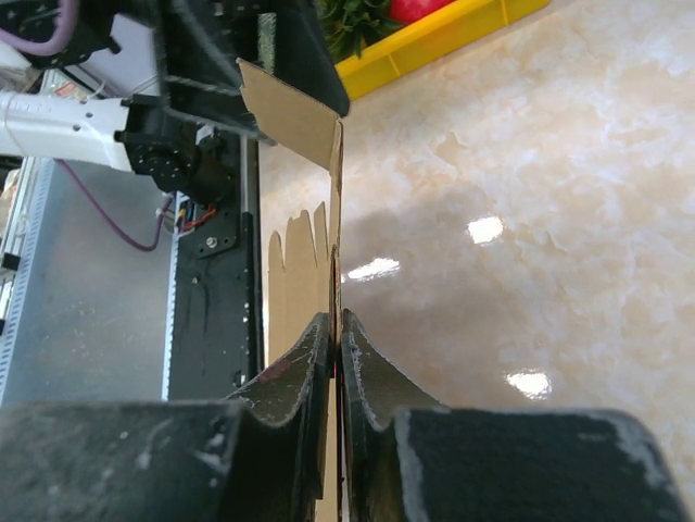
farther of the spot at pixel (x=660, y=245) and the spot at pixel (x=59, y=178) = the spot at pixel (x=59, y=178)
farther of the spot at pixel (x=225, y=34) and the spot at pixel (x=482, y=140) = the spot at pixel (x=482, y=140)
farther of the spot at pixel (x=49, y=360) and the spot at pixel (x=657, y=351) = the spot at pixel (x=49, y=360)
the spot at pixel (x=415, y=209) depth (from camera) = 43.7 cm
